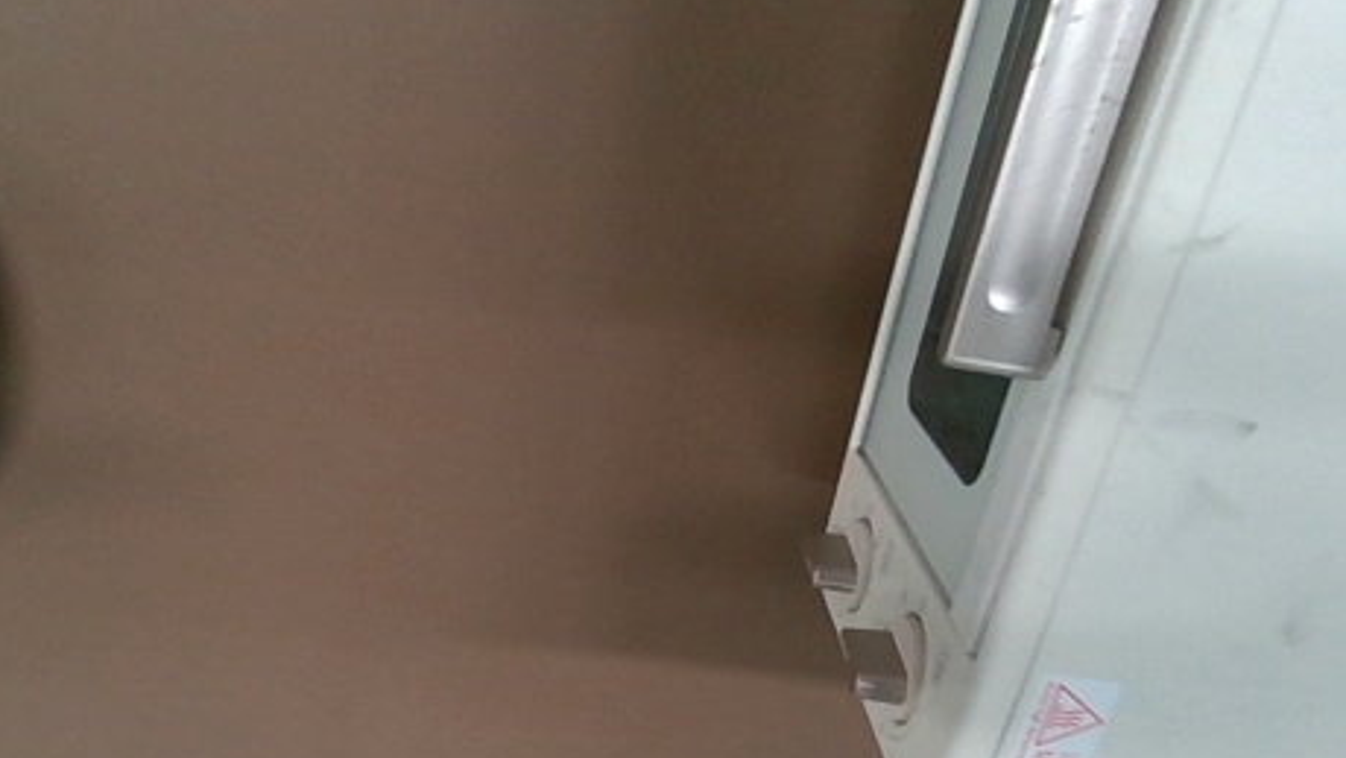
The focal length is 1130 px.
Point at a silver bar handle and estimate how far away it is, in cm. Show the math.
Location: (1072, 48)
Opposite edges: (1025, 82), (1120, 112)
Apparent size = √((1120 - 1025)² + (112 - 82)²) = 100 px
True size ≈ 2.3 cm
Distance from the camera = focal length · true size / apparent size = 1130 · 2.3 / 100 = 26.0 cm
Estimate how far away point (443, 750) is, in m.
0.582
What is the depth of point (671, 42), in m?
0.427
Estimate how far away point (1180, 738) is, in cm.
31.7
